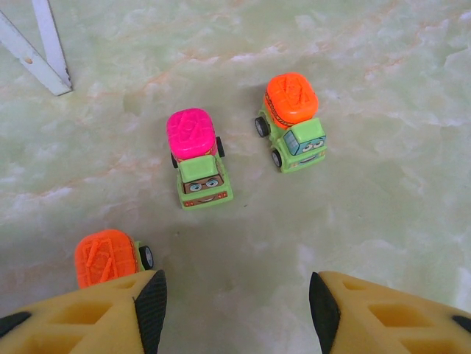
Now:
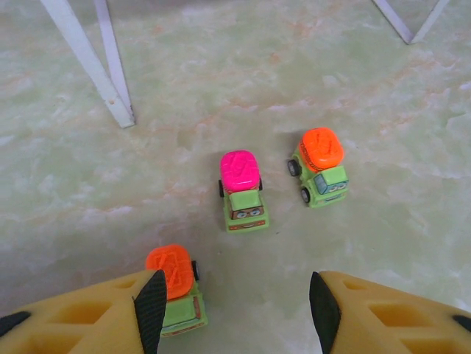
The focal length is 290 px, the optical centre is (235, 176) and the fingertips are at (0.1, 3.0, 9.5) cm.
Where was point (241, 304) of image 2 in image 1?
[206, 293]
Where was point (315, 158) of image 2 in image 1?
[282, 110]
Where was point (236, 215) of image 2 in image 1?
[189, 188]
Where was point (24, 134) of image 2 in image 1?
out of view
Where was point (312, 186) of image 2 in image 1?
[282, 146]
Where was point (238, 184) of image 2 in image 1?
[188, 149]
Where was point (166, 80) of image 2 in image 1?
[108, 35]
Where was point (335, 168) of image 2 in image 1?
[308, 122]
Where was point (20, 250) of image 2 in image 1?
out of view
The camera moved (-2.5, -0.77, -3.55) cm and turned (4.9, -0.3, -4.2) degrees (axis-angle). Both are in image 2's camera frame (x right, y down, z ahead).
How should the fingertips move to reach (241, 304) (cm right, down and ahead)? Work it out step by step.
In image 1: (206, 293)
Lens distortion: small
Without the rotation = (206, 293) rotated by (-4.9, 0.3, 4.2) degrees = (197, 320)
Disparity in x = 197 - 241 = -44 px
Pixels from centre = 197 - 235 = -38 px
Depth = (focal length × move right - pixels from centre × move ahead) / disparity = (290 × (-2.5) - (-38) × (-3.55)) / (-44) = (-725 - 134.9) / (-44) = -859.9 / (-44) = 19.5 cm
Right of the camera = (x - centre x) × depth / focal length = (241 - 235) × 19.5 / 290 = 0.4 cm
Down from the camera = (y - centre y) × depth / focal length = (304 - 176) × 19.5 / 290 = 8.6 cm
Offset = (right, down, depth) - fingertips = (0.4, 8.6, 19.5) - (0.1, 3.0, 9.5) = (0.3, 5.6, 10.0) cm
If I closed now, would that point be between the fingertips? no
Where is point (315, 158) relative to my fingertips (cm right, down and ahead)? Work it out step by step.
In image 1: (282, 110)
Lens distortion: small
Without the rotation = (282, 110) rotated by (-4.9, 0.3, 4.2) degrees = (287, 139)
Disparity in x = 287 - 315 = -28 px
Pixels from centre = 287 - 235 = 52 px
Depth = (focal length × move right - pixels from centre × move ahead) / disparity = (290 × (-2.5) - 52 × (-3.55)) / (-28) = (-725 - (-184.6)) / (-28) = -540.4 / (-28) = 19.3 cm
Right of the camera = (x - centre x) × depth / focal length = (315 - 235) × 19.3 / 290 = 5.3 cm
Down from the camera = (y - centre y) × depth / focal length = (158 - 176) × 19.3 / 290 = -1.2 cm
Offset = (right, down, depth) - fingertips = (5.3, -1.2, 19.3) - (0.1, 3.0, 9.5) = (5.2, -4.2, 9.8) cm
If I closed now, would that point be between the fingertips? no
